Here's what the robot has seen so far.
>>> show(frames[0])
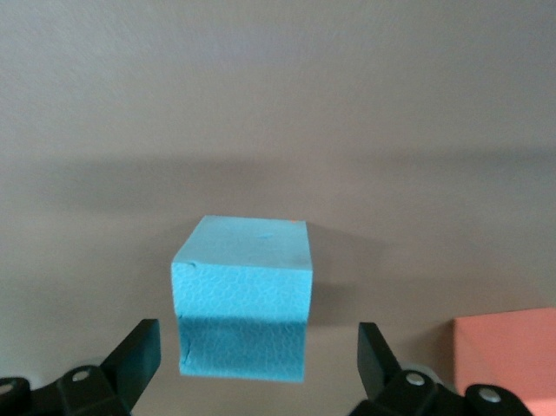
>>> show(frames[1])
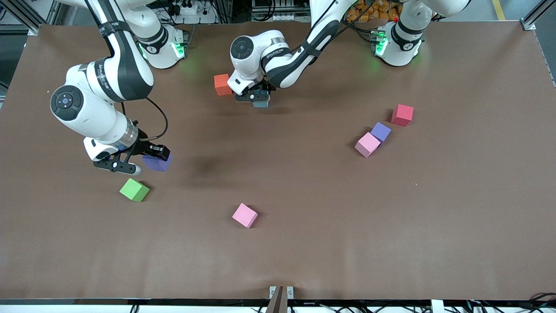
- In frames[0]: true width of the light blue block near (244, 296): 5.8 centimetres
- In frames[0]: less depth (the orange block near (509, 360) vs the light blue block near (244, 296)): the light blue block
